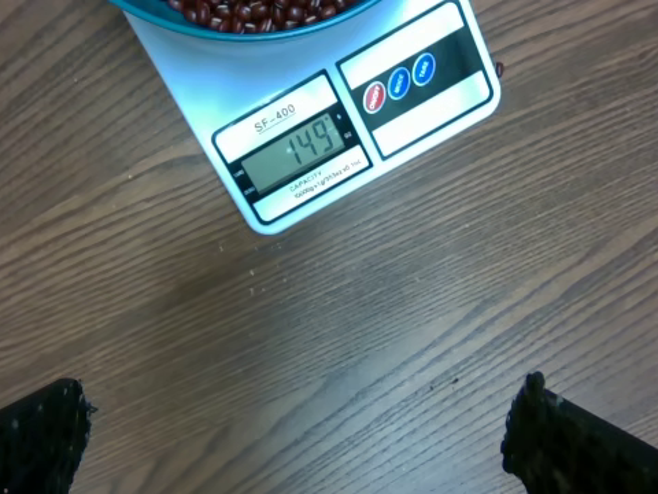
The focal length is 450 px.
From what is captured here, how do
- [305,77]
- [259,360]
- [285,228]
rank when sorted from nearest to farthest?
[305,77] → [285,228] → [259,360]

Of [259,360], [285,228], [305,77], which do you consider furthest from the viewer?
[259,360]

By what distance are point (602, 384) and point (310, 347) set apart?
18.9cm

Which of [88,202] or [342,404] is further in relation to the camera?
[342,404]

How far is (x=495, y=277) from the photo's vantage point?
0.897ft

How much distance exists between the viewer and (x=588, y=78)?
0.26 meters

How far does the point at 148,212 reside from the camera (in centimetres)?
25.1

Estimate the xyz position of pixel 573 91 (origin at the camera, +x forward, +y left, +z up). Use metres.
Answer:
(0.258, -0.139, 0.088)

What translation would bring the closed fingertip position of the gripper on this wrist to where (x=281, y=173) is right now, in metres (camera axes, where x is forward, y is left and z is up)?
(0.142, 0.020, 0.073)

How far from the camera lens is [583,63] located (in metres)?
0.26

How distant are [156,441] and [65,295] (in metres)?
0.11

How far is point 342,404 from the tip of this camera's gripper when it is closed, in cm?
19.6

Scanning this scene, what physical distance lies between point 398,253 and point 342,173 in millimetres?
61

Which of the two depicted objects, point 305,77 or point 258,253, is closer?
point 305,77

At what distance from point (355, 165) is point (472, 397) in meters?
0.17

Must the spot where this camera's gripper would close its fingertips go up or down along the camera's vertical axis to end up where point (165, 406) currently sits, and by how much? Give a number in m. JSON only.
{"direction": "down", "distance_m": 0.066}

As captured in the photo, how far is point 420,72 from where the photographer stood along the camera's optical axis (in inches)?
9.10

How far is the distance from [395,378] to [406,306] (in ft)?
0.15

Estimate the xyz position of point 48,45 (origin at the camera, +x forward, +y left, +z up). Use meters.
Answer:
(0.232, 0.152, 0.109)

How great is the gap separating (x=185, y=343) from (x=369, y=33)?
20.1cm

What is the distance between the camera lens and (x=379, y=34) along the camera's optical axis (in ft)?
0.73

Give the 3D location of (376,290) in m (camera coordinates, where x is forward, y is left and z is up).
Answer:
(0.269, -0.028, -0.026)

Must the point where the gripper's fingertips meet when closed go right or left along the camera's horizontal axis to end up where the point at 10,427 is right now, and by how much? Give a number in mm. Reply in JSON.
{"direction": "left", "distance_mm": 46}

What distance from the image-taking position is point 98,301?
0.26 m

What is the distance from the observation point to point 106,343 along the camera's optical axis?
26.2 cm

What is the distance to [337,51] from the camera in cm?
22.3

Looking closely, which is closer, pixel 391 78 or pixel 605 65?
pixel 391 78
